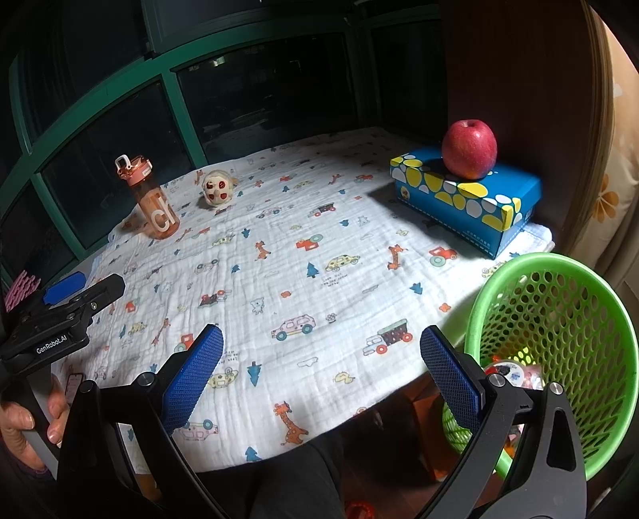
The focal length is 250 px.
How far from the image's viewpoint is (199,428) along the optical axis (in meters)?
0.199

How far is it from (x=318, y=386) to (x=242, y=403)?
8.5 centimetres

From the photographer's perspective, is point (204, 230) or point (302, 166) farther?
point (302, 166)

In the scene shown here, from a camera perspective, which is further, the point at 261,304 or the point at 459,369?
the point at 261,304

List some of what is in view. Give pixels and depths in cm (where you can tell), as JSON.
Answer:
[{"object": "blue tissue box", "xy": [467, 196], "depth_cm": 27.3}, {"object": "green mesh basket", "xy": [559, 343]}, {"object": "red apple", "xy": [469, 150], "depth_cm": 25.3}]

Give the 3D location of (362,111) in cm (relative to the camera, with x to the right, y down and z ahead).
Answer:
(15.0, -54.0, 78.3)

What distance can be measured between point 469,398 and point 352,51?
3.104ft

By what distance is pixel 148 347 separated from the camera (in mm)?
295

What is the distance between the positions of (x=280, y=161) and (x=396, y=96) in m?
0.449

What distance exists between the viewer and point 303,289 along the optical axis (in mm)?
329

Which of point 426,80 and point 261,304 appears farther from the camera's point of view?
point 426,80

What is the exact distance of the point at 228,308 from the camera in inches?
12.94

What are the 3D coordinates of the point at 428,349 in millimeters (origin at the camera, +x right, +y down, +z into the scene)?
(49, 42, 100)

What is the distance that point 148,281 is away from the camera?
0.416 m

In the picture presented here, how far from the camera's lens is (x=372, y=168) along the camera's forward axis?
55.8 cm

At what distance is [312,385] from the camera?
8.86 inches

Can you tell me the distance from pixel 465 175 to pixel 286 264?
29.4 centimetres

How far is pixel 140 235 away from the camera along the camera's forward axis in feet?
1.811
